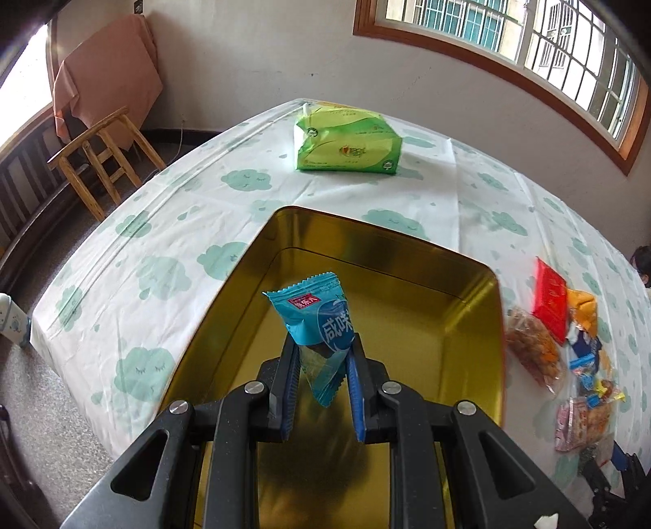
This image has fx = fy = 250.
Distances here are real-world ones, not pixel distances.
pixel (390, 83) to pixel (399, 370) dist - 47.5 inches
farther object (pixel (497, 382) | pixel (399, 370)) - Pixel (399, 370)
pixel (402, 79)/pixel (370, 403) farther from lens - Pixel (402, 79)
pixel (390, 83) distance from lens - 34.0 inches
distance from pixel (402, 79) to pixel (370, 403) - 48.8 inches
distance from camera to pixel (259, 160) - 12.4 inches
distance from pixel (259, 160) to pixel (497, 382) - 14.1 inches
